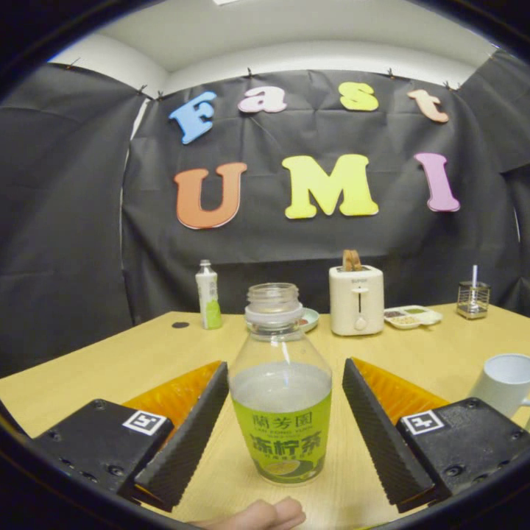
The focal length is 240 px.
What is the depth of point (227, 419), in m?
0.23
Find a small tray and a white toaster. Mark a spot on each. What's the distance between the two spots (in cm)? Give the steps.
Small tray: pixel (405, 317), depth ≈ 56.1 cm
White toaster: pixel (356, 285), depth ≈ 50.0 cm
Difference in the image plane ≈ 19.0 cm
Depth difference = 56.1 − 50.0 = 6.1 cm
Straight-line distance = √(difference in the image plane² + depth difference²) = √(19.0² + 6.1²) = 20.0 cm
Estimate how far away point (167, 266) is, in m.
0.83
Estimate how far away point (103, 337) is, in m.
0.65
